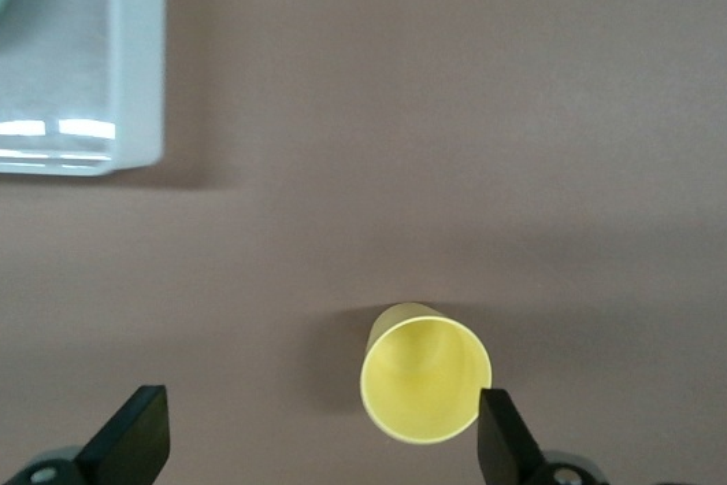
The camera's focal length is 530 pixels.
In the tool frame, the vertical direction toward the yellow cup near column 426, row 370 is down.
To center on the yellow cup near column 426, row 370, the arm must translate right.
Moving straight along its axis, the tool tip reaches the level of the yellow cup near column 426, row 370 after 21.1 centimeters.
